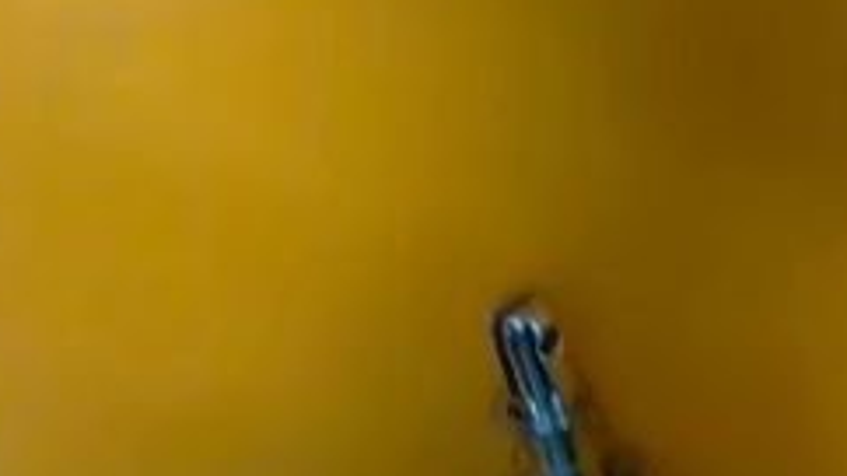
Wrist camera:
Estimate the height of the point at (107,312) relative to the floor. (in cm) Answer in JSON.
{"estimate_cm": 0.0}
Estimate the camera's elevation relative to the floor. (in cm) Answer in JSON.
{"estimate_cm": 9.9}
